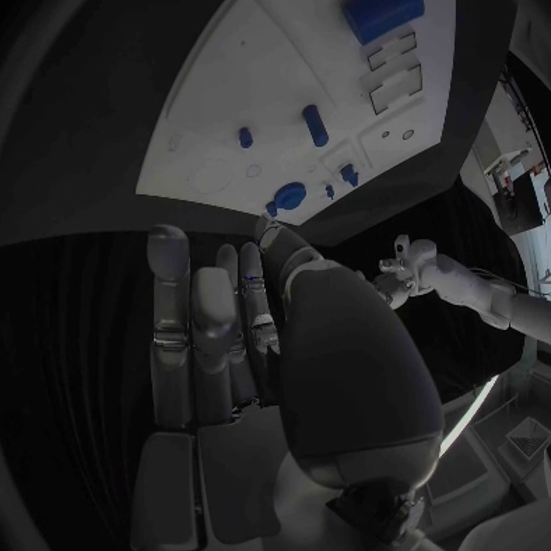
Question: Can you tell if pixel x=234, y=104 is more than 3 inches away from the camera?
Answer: Yes

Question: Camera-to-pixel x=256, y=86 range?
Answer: 5.2 inches

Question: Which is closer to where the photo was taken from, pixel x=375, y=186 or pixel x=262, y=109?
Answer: Pixel x=262, y=109

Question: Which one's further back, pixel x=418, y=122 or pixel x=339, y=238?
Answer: Pixel x=339, y=238

